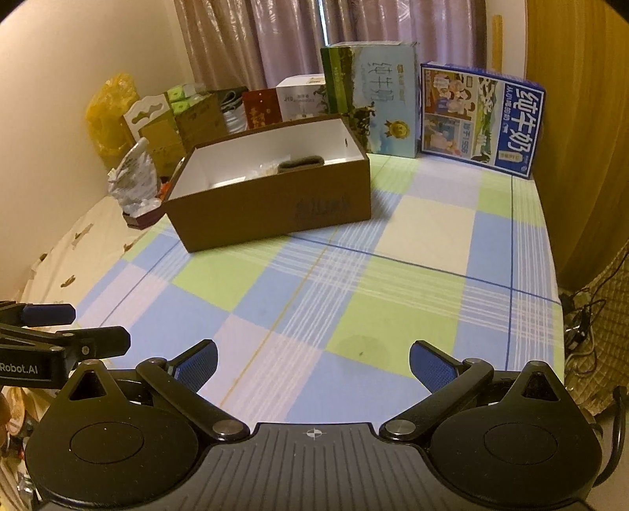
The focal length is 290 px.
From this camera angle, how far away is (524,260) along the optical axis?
0.389m

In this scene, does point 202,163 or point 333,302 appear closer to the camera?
point 333,302

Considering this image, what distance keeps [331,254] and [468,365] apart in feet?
1.248

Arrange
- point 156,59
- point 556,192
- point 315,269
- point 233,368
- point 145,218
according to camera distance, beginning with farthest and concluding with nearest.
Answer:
point 156,59 → point 145,218 → point 556,192 → point 315,269 → point 233,368

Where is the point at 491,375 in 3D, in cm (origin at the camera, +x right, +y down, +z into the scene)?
(5.5, 3.2, 7.5)

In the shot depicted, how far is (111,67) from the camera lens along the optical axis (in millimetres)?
1134

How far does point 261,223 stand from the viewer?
0.484m

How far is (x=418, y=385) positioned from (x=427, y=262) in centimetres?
19.3

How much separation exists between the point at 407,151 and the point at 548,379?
661 mm

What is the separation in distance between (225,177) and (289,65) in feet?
4.049

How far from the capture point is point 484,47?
3.028 ft

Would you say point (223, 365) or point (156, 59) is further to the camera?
point (156, 59)

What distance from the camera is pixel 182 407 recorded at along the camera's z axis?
0.202 ft

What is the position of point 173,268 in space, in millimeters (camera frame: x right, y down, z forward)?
(-253, -5, 491)

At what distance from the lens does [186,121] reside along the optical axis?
1159 millimetres

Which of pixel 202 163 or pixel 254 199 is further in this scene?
pixel 202 163

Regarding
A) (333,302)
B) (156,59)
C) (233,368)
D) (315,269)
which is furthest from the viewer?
(156,59)

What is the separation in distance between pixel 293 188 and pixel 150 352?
12.96 inches

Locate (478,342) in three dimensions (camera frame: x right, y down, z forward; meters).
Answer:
(0.205, 0.088, 0.319)

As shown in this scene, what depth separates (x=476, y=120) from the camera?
0.510 metres

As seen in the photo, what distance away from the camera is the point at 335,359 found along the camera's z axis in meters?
0.338

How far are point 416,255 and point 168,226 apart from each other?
1.667 feet

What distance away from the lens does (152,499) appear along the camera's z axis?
3.3cm
